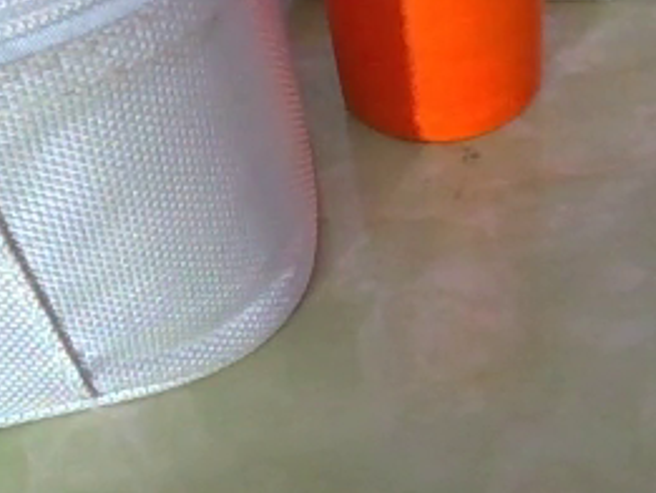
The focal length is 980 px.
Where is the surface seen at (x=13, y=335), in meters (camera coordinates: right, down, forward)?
(-0.055, 0.016, 0.181)

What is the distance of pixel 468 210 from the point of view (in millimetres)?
226

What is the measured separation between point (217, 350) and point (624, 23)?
15.0 centimetres

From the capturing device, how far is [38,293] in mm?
175

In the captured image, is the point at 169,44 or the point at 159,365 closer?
the point at 169,44

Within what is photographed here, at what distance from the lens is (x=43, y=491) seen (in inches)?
7.54

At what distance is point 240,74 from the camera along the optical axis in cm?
17.1

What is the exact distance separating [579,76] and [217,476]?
0.141m

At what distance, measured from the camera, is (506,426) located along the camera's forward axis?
0.607 feet

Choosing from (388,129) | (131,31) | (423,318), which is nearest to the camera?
(131,31)

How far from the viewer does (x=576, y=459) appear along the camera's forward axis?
0.177m

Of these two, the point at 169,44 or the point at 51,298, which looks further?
the point at 51,298

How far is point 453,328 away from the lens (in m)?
0.203

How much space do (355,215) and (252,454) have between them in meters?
0.065

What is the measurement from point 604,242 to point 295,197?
7.0 centimetres

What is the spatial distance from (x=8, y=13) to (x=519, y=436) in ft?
0.368

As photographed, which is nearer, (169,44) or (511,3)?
(169,44)

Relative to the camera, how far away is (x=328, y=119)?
0.255 m

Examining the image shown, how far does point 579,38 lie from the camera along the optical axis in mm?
265

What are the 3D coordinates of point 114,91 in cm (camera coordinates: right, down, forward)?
(-3.1, -2.3, 15.4)

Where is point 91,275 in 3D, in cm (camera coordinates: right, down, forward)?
(-4.0, 0.5, 17.5)

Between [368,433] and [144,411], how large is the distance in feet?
0.149

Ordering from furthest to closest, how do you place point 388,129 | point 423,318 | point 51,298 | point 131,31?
point 388,129 > point 423,318 > point 51,298 > point 131,31
